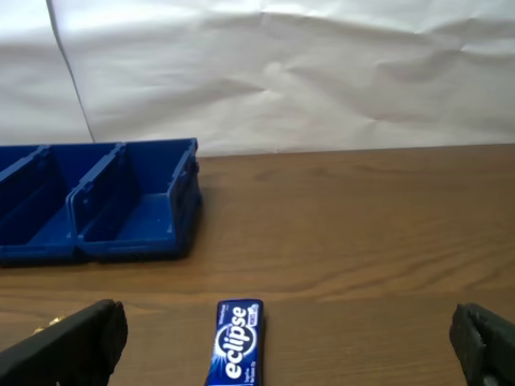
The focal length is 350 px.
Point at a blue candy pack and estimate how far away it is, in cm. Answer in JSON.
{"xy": [237, 346], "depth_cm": 25.9}
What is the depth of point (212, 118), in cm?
58.4
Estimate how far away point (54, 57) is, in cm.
51.4
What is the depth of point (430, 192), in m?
0.502
